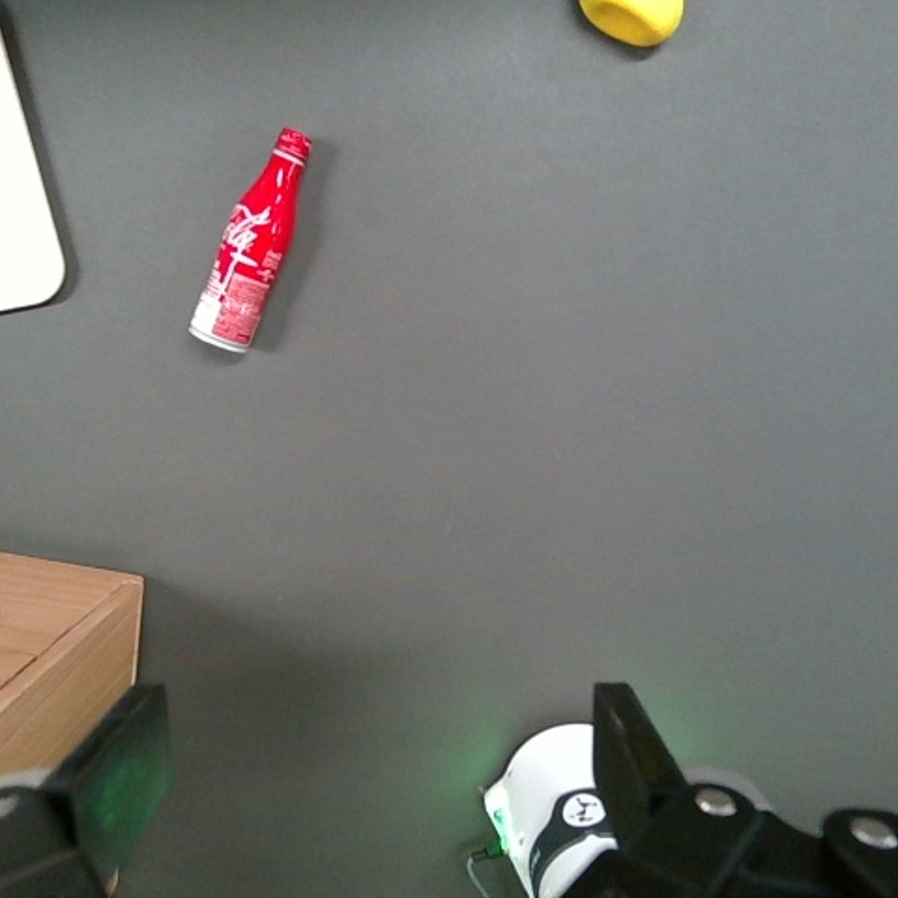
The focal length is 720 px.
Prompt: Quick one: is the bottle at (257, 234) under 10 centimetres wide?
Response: yes

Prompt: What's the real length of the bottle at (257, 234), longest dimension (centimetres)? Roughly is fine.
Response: 19 centimetres

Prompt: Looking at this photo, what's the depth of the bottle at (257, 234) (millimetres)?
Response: 591 millimetres

